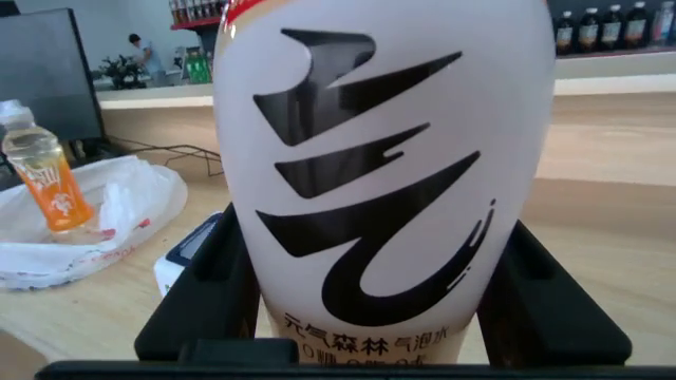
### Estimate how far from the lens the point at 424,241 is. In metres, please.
~0.067 metres

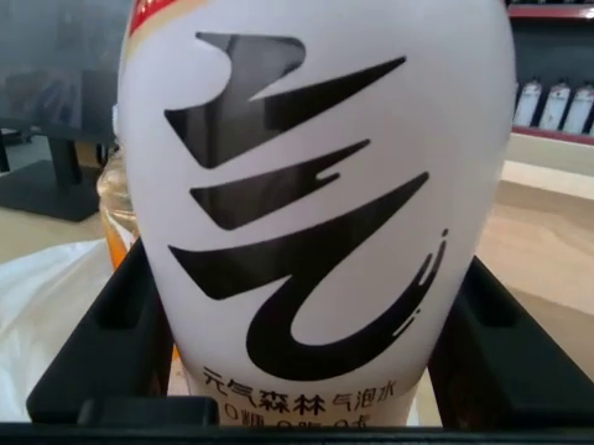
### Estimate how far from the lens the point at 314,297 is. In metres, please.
~0.067 metres

